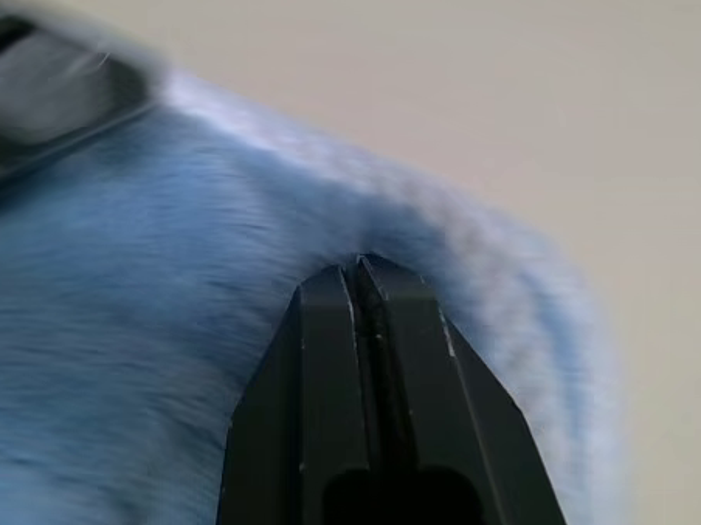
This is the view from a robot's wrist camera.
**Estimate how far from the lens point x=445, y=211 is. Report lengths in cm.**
approx. 10.3 centimetres

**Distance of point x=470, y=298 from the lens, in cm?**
approx. 9.5 centimetres

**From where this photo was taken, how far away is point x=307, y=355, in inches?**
approx. 2.8 inches

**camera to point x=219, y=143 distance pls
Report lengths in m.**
approx. 0.106 metres

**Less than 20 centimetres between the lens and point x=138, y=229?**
yes

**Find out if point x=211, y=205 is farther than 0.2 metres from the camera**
no

